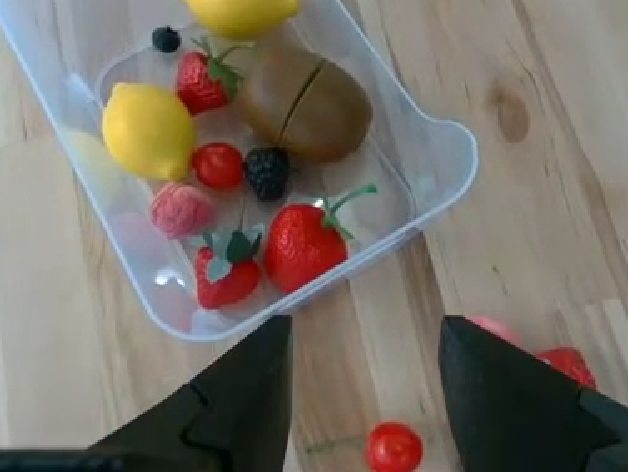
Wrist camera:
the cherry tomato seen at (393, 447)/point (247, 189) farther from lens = point (247, 189)
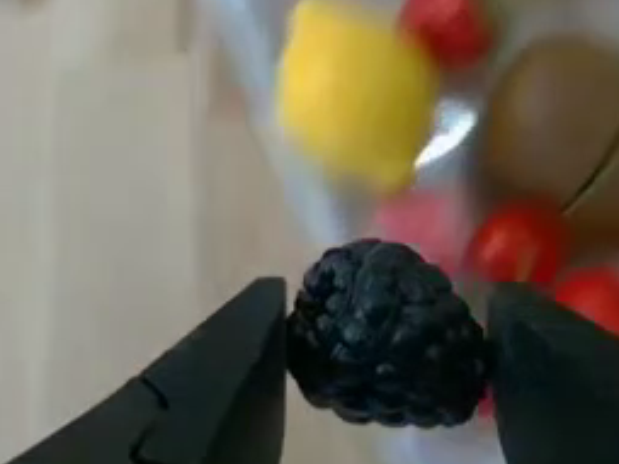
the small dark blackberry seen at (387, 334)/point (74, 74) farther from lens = point (74, 74)
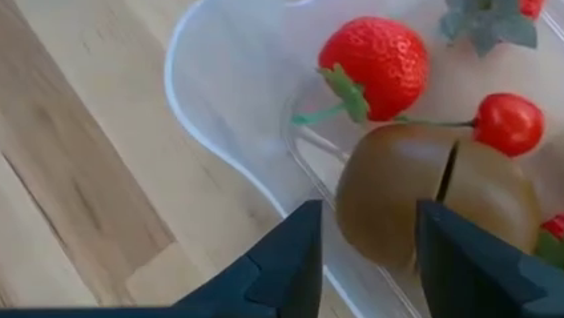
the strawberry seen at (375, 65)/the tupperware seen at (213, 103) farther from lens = tupperware
